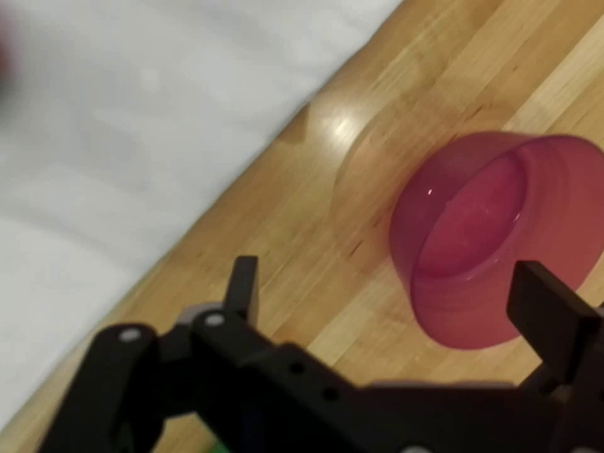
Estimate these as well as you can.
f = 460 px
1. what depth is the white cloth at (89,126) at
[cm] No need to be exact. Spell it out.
Eighteen centimetres
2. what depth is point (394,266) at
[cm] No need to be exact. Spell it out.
Twenty-eight centimetres
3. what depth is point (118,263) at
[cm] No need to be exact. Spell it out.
Twenty-one centimetres
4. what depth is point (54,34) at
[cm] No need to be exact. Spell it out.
Sixteen centimetres
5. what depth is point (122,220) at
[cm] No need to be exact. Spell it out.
Twenty centimetres
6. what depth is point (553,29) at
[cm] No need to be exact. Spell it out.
Twenty-four centimetres
